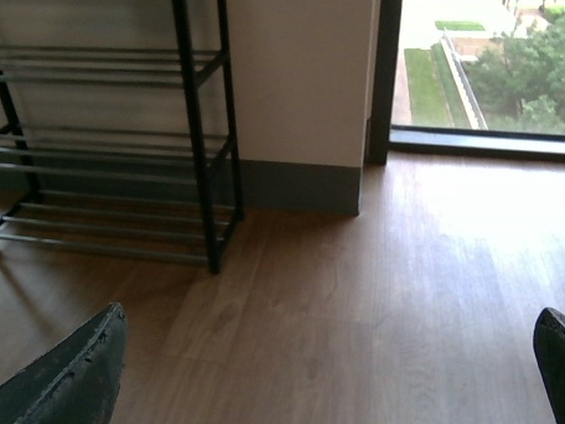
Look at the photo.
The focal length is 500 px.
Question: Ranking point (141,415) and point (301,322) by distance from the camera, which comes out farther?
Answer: point (301,322)

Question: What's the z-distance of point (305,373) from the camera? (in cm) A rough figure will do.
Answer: 71

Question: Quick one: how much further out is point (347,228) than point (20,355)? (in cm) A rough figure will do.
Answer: 25

